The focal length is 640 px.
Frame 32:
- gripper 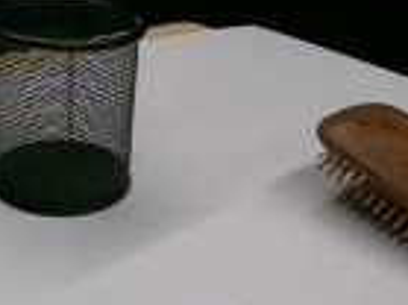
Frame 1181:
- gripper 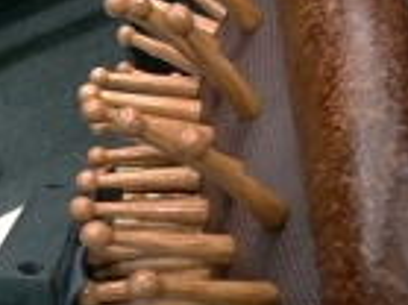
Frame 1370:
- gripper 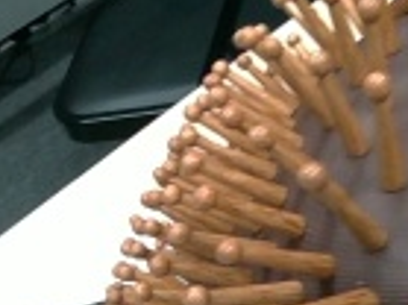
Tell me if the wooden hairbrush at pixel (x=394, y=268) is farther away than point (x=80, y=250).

No

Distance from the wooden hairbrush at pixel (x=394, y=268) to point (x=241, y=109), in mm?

Approximately 34 mm

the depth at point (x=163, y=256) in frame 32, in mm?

Approximately 330 mm

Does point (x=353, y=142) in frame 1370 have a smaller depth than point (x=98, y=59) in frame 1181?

Yes

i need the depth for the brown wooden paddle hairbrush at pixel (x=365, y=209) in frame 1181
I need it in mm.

Approximately 63 mm

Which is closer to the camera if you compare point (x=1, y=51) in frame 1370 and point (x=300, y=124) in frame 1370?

Point (x=300, y=124) in frame 1370

